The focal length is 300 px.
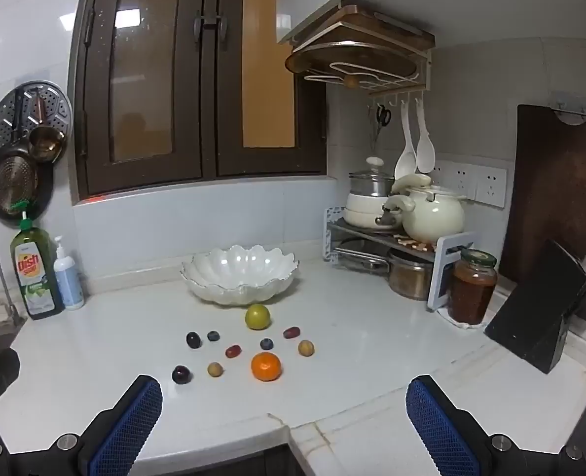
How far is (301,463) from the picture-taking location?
290 mm

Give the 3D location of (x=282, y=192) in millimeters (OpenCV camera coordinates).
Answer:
(-29, -134, 891)

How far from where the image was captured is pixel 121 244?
73.0 cm

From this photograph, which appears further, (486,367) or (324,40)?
(324,40)

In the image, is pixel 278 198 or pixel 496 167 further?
pixel 278 198

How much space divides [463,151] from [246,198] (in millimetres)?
603

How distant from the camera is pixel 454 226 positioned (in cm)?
62.8

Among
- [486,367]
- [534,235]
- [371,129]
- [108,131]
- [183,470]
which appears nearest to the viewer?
[183,470]

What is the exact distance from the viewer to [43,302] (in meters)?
0.56

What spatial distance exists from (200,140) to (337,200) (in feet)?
1.52

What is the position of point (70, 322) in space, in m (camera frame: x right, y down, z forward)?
(-0.523, 0.175, 0.553)

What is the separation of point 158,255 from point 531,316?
89.1 cm

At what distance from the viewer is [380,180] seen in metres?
0.77

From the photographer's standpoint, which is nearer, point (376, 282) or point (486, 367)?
point (486, 367)

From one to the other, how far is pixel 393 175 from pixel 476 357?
503 millimetres

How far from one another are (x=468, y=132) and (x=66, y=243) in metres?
1.08

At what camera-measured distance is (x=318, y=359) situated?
1.539ft

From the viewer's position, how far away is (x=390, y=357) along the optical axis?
468 mm

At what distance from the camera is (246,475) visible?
13.05 inches

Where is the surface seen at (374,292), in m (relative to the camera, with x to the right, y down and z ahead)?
(0.200, 0.130, 0.719)

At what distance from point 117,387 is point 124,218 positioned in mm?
480

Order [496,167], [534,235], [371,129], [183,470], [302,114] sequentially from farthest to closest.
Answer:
[302,114] > [371,129] > [496,167] > [534,235] > [183,470]

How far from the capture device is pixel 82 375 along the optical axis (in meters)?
0.39
